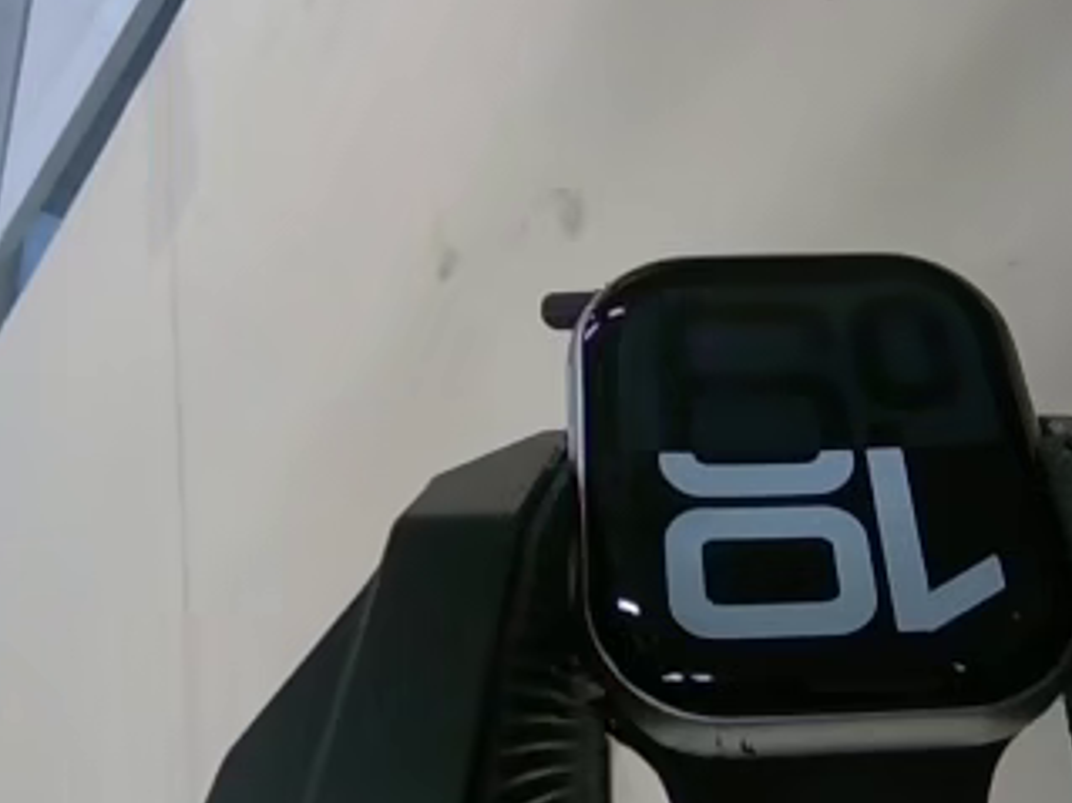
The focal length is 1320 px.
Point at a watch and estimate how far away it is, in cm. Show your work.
Position in the image: (821, 542)
Edge pixels: (613, 714), (1056, 690)
Size in pixels = sqrt((1056 - 613)^2 + (714 - 690)^2) = 444 px
Physical size: about 2.7 cm
Depth = focal length * physical size / size in pixels = 1320 * 2.7 / 444 = 8.0 cm
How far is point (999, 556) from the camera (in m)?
0.084
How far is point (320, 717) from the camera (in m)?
0.067
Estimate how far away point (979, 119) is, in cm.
21.3
